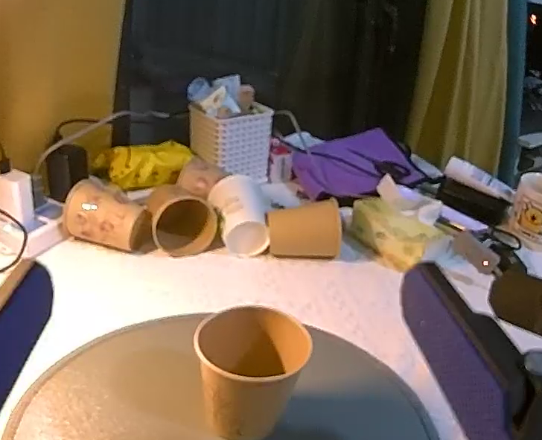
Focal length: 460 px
- Of the point at [27, 322] and the brown paper cup at [250, 383], which sits deeper in the scene? Reply in plain English.
- That would be the brown paper cup at [250, 383].
- How far apart are the point at [385, 123] and the brown paper cup at [250, 383] in real space, point to point in cm? Reply in plain English.
- Around 113 centimetres.
- What depth would a depth sensor at the camera report for the point at [526, 208] in cm? Reply in plain English.
- Close to 56 centimetres.
